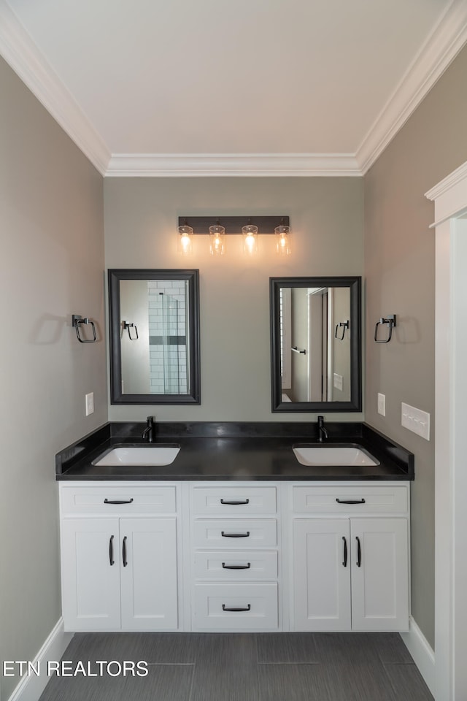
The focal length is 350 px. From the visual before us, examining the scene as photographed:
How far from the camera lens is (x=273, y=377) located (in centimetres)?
241

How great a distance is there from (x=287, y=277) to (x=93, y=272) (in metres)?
1.26

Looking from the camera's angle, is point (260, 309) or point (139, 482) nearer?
point (139, 482)

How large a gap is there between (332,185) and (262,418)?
1.64 m

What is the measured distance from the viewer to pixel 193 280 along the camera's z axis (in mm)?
2391

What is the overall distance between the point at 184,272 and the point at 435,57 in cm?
163

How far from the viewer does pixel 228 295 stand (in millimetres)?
2414

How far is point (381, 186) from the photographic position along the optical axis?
209 centimetres

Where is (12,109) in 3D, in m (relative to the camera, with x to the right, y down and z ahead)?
(-0.89, -0.97, 1.42)

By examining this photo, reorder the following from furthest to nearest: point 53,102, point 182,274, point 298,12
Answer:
point 182,274 → point 53,102 → point 298,12

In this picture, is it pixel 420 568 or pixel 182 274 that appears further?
pixel 182 274

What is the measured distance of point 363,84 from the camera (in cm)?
167

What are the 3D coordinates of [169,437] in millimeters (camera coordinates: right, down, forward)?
(-438, 594, 2430)

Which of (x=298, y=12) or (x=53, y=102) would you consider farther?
(x=53, y=102)

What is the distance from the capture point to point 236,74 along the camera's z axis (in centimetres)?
158

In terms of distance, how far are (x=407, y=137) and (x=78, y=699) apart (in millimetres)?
3046

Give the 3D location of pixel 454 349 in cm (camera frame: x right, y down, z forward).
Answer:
(89, 0, 142)

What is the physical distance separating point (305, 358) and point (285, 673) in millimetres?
1668

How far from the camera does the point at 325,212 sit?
2387 millimetres

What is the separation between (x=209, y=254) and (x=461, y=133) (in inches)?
58.8

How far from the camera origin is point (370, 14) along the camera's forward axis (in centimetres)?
131

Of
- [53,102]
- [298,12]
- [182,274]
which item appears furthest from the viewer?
[182,274]

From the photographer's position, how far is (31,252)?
1.56 metres
